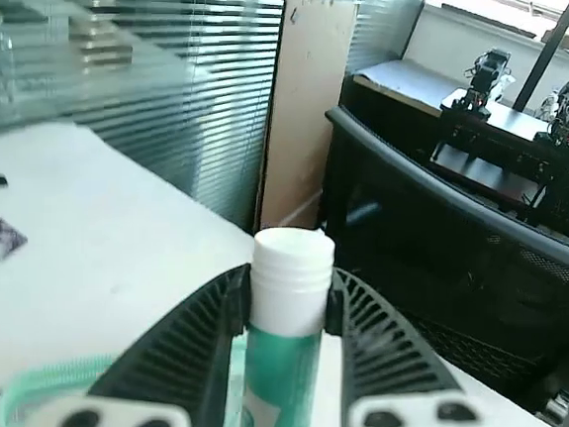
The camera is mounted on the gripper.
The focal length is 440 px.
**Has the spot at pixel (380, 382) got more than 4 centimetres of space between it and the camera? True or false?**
true

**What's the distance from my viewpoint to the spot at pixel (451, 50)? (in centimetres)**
182.1 centimetres

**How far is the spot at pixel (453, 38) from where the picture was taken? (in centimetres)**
179.9 centimetres

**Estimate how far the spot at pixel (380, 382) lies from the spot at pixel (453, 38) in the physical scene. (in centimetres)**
199.0 centimetres

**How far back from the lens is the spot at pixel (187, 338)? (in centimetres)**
9.9 centimetres

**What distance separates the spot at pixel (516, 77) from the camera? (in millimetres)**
1749 millimetres

